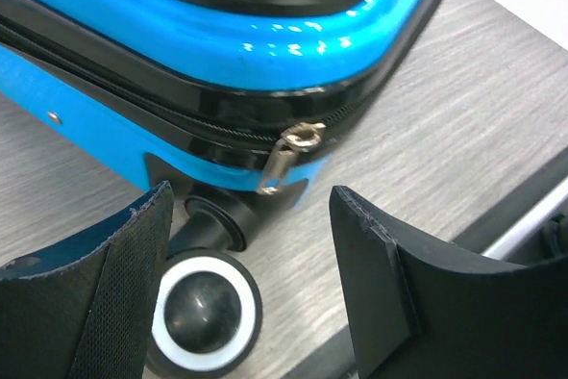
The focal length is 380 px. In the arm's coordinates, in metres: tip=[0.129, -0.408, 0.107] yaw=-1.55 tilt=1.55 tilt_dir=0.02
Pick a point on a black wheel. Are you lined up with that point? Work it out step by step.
Black wheel: at (209, 314)
Spot straight below the gripper: (234, 278)
Gap right in the picture ≈ -0.014 m
Gap up in the picture ≈ -0.033 m
Picture right, in the arm's axes = (cos(yaw), sin(yaw)) = (cos(-1.55), sin(-1.55)) = (0.021, -1.000)
Picture up, in the arm's axes = (-sin(yaw), cos(yaw)) = (1.000, 0.021)
Move = gap right · picture right + gap up · picture up = -0.014 · (0.021, -1.000) + (-0.033) · (1.000, 0.021) = (-0.033, 0.013) m
Target = tip + move = (0.129, -0.408) + (-0.033, 0.013) = (0.096, -0.395) m
Length of the move = √((-0.033)² + 0.013²) = 0.035 m
Lined up (within 0.02 m)? 0.035 ≥ 0.02, so no
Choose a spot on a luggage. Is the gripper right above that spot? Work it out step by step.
Luggage: at (209, 54)
Spot straight below the gripper: (234, 278)
Gap right in the picture ≈ -0.022 m
Gap up in the picture ≈ 0.010 m
Picture right, in the arm's axes = (cos(yaw), sin(yaw)) = (cos(-1.55), sin(-1.55)) = (0.021, -1.000)
Picture up, in the arm's axes = (-sin(yaw), cos(yaw)) = (1.000, 0.021)
Move = gap right · picture right + gap up · picture up = -0.022 · (0.021, -1.000) + 0.010 · (1.000, 0.021) = (0.010, 0.022) m
Target = tip + move = (0.129, -0.408) + (0.010, 0.022) = (0.139, -0.386) m
Length of the move = √(0.010² + 0.022²) = 0.024 m
Lined up (within 0.02 m)? 0.024 ≥ 0.02, so no
